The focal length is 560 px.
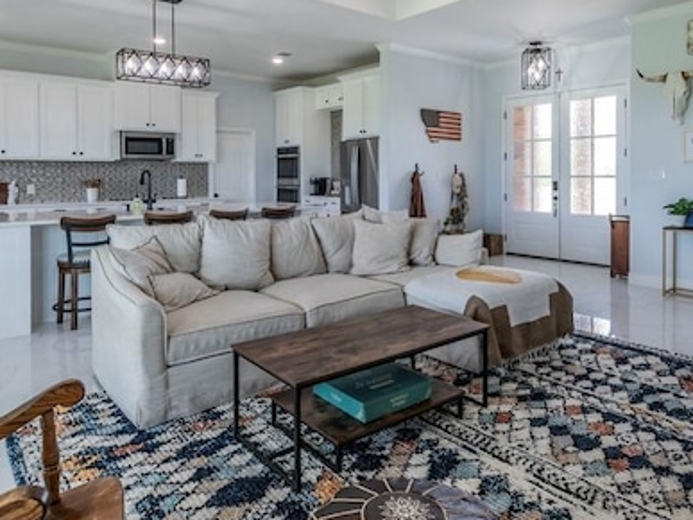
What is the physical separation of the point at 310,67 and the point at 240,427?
634 cm

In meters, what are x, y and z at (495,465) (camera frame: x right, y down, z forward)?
(0.63, 0.85, 2.38)

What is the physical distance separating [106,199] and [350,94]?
3559 mm

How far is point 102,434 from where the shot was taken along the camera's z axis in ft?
9.01

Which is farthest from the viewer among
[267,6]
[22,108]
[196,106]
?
[196,106]

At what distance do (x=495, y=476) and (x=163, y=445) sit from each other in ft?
4.79

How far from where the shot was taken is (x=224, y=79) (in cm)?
836

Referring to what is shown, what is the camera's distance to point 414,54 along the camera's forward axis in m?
6.75

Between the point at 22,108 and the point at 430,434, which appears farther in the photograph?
the point at 22,108

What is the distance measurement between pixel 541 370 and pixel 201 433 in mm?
2004

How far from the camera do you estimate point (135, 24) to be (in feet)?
18.8

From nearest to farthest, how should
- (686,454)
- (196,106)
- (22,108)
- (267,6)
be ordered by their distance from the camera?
(686,454) < (267,6) < (22,108) < (196,106)

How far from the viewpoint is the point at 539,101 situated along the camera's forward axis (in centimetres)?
735

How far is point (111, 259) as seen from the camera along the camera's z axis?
321 centimetres

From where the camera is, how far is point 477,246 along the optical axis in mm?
4436

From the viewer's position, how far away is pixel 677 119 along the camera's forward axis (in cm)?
531

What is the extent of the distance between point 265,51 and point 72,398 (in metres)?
6.13

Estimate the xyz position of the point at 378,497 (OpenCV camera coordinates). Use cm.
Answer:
(9, 60, 148)

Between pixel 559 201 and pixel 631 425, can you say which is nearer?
pixel 631 425

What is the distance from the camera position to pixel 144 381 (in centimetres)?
277

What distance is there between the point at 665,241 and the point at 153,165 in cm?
649

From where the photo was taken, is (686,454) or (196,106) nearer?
(686,454)

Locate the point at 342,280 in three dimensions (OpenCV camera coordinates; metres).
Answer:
(-0.02, 0.13, 3.89)
